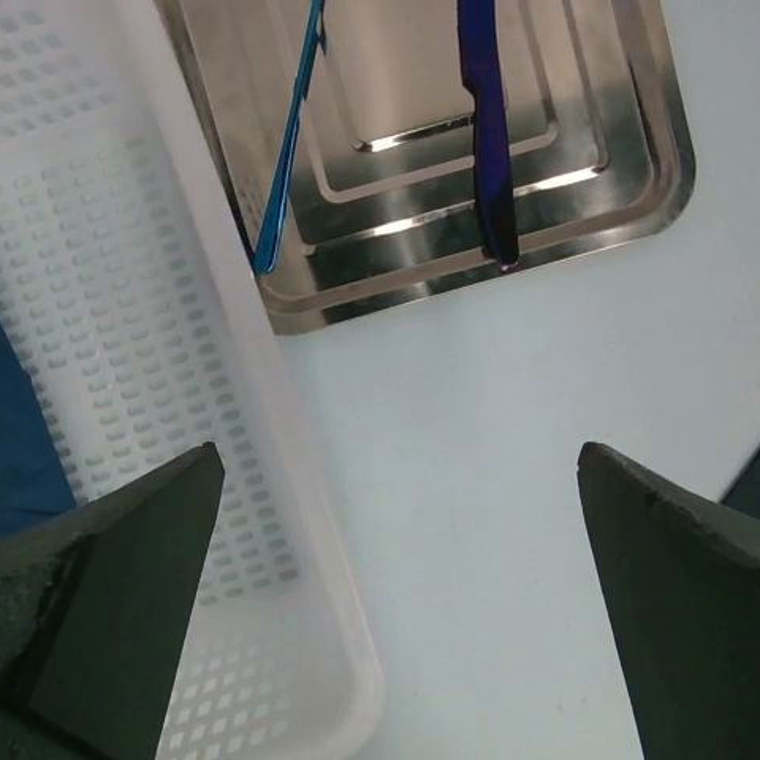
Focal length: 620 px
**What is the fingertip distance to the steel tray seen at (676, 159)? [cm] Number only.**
27.5

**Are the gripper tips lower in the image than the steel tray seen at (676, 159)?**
yes

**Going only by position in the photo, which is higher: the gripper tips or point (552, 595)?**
the gripper tips

